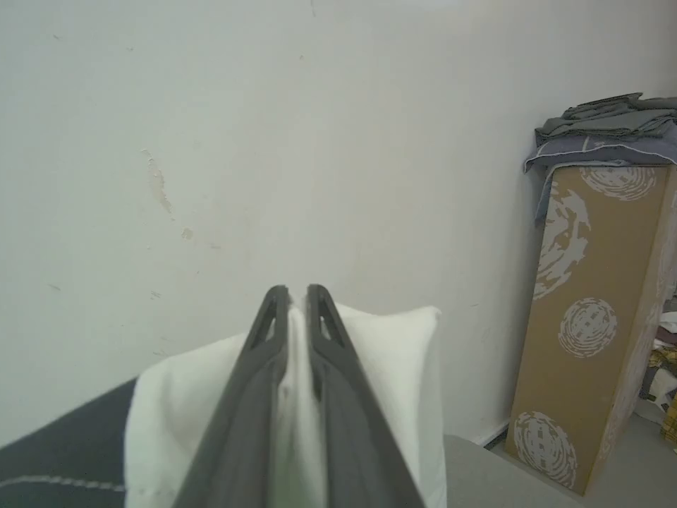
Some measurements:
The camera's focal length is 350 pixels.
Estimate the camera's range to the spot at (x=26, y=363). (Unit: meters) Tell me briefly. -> About 0.383 meters.
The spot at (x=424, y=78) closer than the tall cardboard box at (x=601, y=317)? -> Yes.
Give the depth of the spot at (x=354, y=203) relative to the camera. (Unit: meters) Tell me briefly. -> That's 0.625 meters.
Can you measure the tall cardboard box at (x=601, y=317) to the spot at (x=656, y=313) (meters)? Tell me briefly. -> Close to 0.300 meters.
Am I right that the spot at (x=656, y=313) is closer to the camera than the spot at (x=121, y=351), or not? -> No.
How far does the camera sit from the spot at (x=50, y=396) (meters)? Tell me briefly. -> I'd estimate 0.405 meters.
